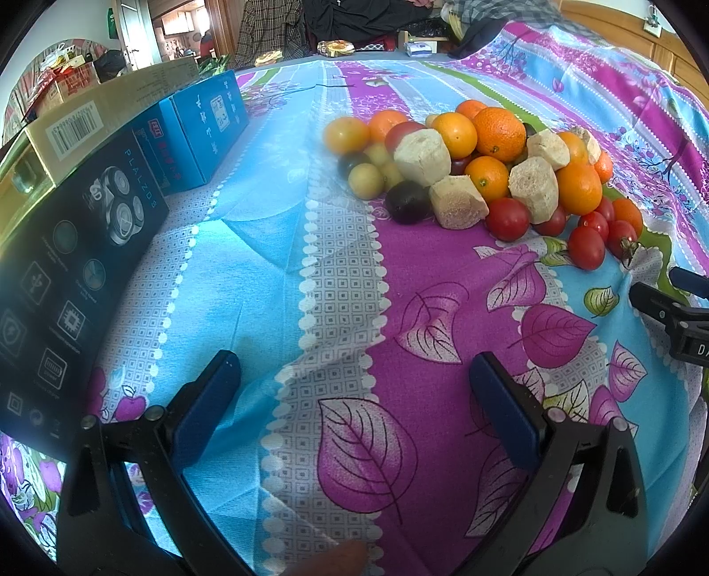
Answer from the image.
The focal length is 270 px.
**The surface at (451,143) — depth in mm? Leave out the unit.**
150

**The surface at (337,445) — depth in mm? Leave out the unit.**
84

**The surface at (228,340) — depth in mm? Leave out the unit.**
114

